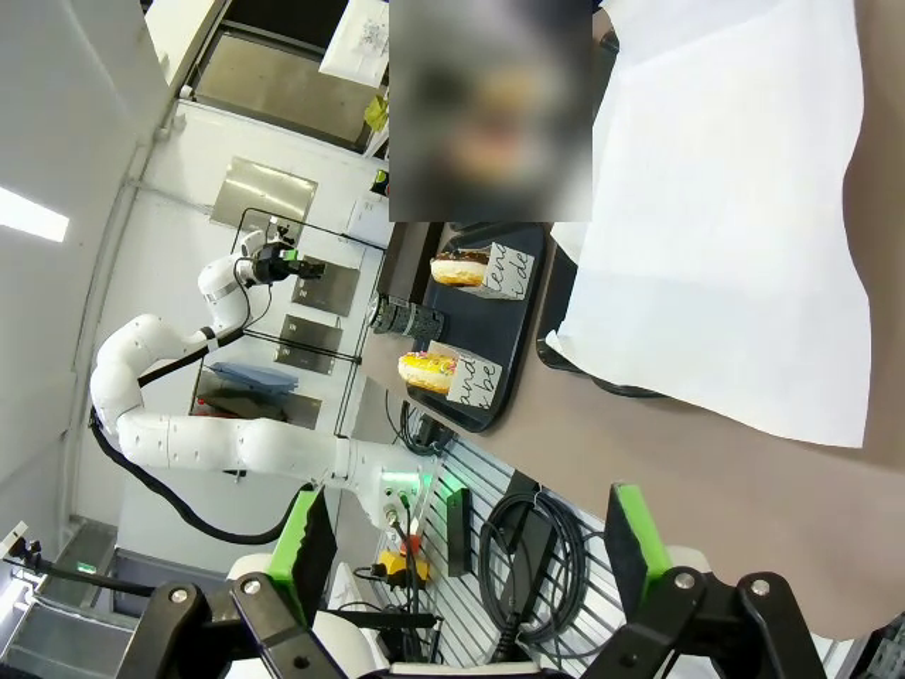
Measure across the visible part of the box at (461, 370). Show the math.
Physical size: about 5.7 cm
Edges: (452, 401), (467, 352)
Size in the image = sqrt((467 - 452)^2 + (401 - 352)^2) = 51 px
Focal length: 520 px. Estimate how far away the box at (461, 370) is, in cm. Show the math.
Distance from the camera = focal length * physical size / size in the image = 520 * 5.7 / 51 = 58.1 cm
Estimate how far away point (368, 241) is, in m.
3.969
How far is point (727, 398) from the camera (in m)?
0.273
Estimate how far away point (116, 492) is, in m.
3.650
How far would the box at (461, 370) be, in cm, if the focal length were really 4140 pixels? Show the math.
Distance from the camera = focal length * physical size / size in the image = 4140 * 5.7 / 51 = 462.7 cm
